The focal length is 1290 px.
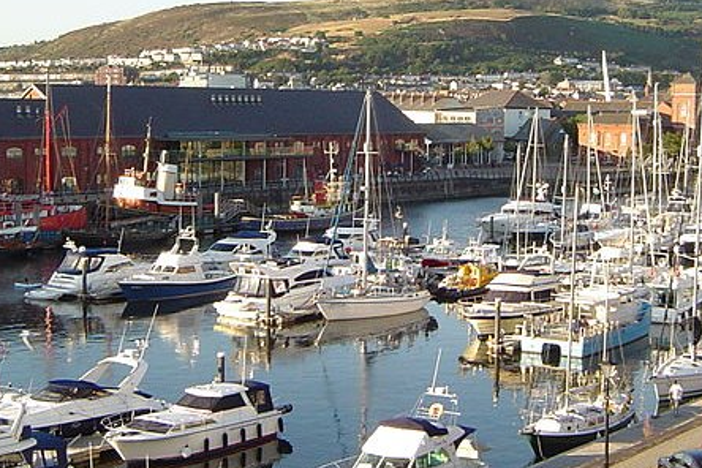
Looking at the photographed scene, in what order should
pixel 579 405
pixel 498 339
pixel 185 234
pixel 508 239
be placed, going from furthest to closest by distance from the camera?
pixel 508 239
pixel 185 234
pixel 498 339
pixel 579 405

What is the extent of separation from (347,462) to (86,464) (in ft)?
20.0

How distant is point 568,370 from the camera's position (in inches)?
1419

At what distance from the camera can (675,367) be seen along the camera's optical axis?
116ft

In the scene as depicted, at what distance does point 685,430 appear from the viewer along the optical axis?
1059 inches

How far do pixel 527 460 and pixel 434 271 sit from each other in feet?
104

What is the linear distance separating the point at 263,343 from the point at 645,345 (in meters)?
13.7

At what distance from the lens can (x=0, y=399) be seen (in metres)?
31.5

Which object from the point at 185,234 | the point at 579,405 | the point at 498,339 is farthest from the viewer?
the point at 185,234

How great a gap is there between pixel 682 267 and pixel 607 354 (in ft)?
59.8

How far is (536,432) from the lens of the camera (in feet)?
99.1

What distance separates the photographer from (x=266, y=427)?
3164cm

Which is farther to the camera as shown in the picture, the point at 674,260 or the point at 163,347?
the point at 674,260

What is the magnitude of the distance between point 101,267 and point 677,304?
24.5 m

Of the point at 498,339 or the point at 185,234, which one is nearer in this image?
the point at 498,339

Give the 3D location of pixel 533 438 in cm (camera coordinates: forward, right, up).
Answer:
(3097, 441, -495)

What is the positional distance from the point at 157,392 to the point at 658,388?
14.5 meters

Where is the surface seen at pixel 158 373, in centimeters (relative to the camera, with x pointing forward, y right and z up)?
(4114, -606, -443)

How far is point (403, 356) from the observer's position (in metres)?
44.4

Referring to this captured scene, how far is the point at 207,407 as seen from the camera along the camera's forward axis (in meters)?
30.8

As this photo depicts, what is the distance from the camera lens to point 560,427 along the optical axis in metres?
30.0

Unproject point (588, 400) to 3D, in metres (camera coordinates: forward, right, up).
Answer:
(33.14, 6.16, -4.32)

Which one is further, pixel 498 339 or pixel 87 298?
pixel 87 298
